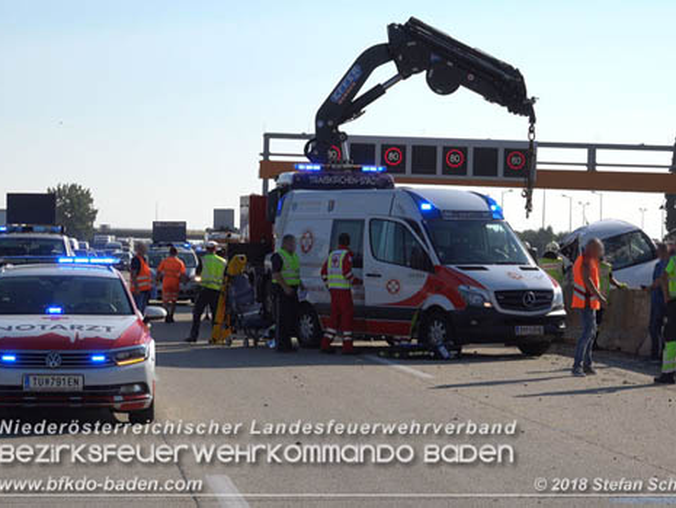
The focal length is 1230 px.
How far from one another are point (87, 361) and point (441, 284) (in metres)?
8.69

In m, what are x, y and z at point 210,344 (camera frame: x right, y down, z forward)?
(-2.24, 1.58, 21.49)

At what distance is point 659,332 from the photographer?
1892 cm

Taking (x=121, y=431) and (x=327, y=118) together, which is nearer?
(x=121, y=431)

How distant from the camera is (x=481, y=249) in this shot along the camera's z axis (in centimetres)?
1904

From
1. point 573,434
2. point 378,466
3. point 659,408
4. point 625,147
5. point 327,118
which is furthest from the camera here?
point 625,147

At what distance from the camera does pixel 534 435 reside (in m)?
10.8

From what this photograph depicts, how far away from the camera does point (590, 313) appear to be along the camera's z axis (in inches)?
659

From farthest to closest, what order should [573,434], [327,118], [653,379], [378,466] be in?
[327,118] → [653,379] → [573,434] → [378,466]

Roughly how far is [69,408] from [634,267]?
64.4 feet

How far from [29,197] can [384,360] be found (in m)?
28.3

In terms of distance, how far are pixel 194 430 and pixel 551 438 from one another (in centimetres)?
310

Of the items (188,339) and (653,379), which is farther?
(188,339)

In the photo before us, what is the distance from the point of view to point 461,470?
9.14 m

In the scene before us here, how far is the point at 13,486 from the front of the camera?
819 cm

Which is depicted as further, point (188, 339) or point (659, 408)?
point (188, 339)

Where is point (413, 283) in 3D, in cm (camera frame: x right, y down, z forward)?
(115, 44, 1882)

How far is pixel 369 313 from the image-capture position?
19.6m

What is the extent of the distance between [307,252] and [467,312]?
393 centimetres

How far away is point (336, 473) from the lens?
8.96 m

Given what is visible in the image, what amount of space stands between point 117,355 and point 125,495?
273 cm

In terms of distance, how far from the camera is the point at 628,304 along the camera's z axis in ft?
67.9

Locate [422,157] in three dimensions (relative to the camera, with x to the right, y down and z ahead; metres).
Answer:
(2.56, -2.92, 37.52)
